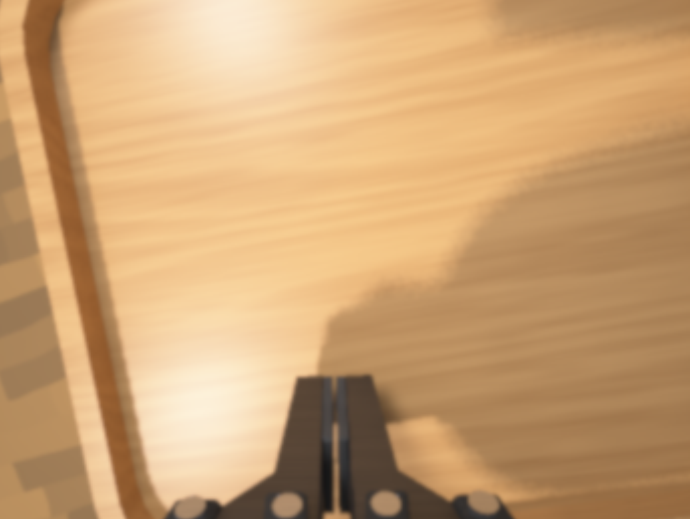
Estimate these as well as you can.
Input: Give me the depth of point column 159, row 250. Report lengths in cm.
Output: 12
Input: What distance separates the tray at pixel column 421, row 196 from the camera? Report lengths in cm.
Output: 12
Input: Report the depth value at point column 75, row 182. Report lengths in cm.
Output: 12
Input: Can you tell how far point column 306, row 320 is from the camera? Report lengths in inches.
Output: 5
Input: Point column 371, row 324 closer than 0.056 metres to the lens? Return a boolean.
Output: false
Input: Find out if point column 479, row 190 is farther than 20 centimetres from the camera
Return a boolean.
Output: false
